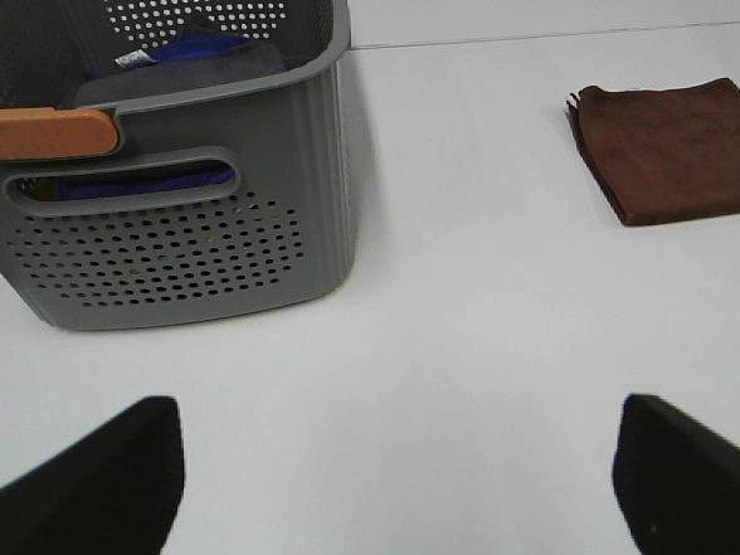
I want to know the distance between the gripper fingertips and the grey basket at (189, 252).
approx 0.284 m
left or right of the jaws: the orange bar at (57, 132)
Left, that's it.
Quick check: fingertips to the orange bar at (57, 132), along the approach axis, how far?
0.190 m forward.
